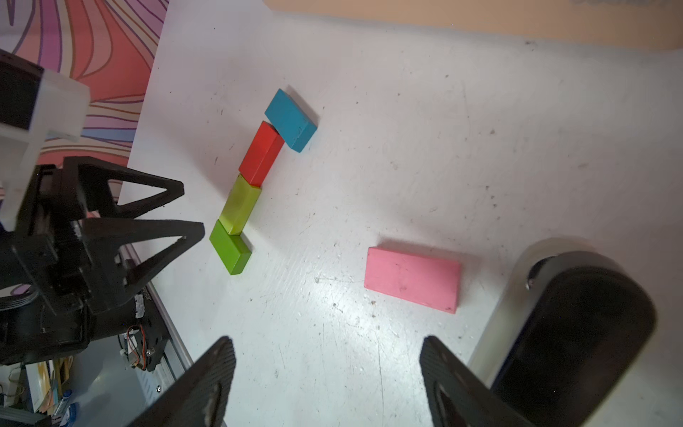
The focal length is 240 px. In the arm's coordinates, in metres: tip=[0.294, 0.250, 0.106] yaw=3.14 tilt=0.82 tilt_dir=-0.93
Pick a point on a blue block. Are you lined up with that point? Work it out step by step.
Blue block: at (295, 126)
Where the gripper would land, going straight down: (403, 306)
Error right in the picture ≈ -0.091 m
Error up in the picture ≈ 0.147 m
Picture right, in the arm's axes = (cos(yaw), sin(yaw)) = (cos(3.14), sin(3.14)) = (-1.000, 0.002)
Picture up, in the arm's axes = (-sin(yaw), cos(yaw)) = (-0.002, -1.000)
Move = error right · picture right + error up · picture up = -0.091 · (-1.000, 0.002) + 0.147 · (-0.002, -1.000) = (0.091, -0.147) m
Goal = tip + move = (0.294, 0.250) + (0.091, -0.147) = (0.385, 0.103) m
Length of the move = √(0.091² + (-0.147)²) = 0.173 m
Lined up (within 0.02 m)? 0.173 ≥ 0.02, so no
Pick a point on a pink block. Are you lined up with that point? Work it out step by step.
Pink block: at (418, 279)
Where the gripper would land, going straight down: (403, 306)
Error right in the picture ≈ 0.015 m
Error up in the picture ≈ 0.020 m
Picture right, in the arm's axes = (cos(yaw), sin(yaw)) = (cos(3.14), sin(3.14)) = (-1.000, 0.002)
Picture up, in the arm's axes = (-sin(yaw), cos(yaw)) = (-0.002, -1.000)
Move = error right · picture right + error up · picture up = 0.015 · (-1.000, 0.002) + 0.020 · (-0.002, -1.000) = (-0.015, -0.020) m
Goal = tip + move = (0.294, 0.250) + (-0.015, -0.020) = (0.279, 0.230) m
Length of the move = √((-0.015)² + (-0.020)²) = 0.025 m
Lined up (within 0.02 m)? 0.025 ≥ 0.02, so no
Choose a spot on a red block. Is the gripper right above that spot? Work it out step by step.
Red block: at (266, 144)
Where the gripper would land, going straight down: (403, 306)
Error right in the picture ≈ -0.132 m
Error up in the picture ≈ 0.141 m
Picture right, in the arm's axes = (cos(yaw), sin(yaw)) = (cos(3.14), sin(3.14)) = (-1.000, 0.002)
Picture up, in the arm's axes = (-sin(yaw), cos(yaw)) = (-0.002, -1.000)
Move = error right · picture right + error up · picture up = -0.132 · (-1.000, 0.002) + 0.141 · (-0.002, -1.000) = (0.132, -0.141) m
Goal = tip + move = (0.294, 0.250) + (0.132, -0.141) = (0.426, 0.109) m
Length of the move = √(0.132² + (-0.141)²) = 0.193 m
Lined up (within 0.02 m)? 0.193 ≥ 0.02, so no
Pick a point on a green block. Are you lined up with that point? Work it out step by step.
Green block: at (233, 252)
Where the gripper would land, going straight down: (403, 306)
Error right in the picture ≈ -0.185 m
Error up in the picture ≈ 0.036 m
Picture right, in the arm's axes = (cos(yaw), sin(yaw)) = (cos(3.14), sin(3.14)) = (-1.000, 0.002)
Picture up, in the arm's axes = (-sin(yaw), cos(yaw)) = (-0.002, -1.000)
Move = error right · picture right + error up · picture up = -0.185 · (-1.000, 0.002) + 0.036 · (-0.002, -1.000) = (0.185, -0.036) m
Goal = tip + move = (0.294, 0.250) + (0.185, -0.036) = (0.479, 0.214) m
Length of the move = √(0.185² + (-0.036)²) = 0.188 m
Lined up (within 0.02 m)? 0.188 ≥ 0.02, so no
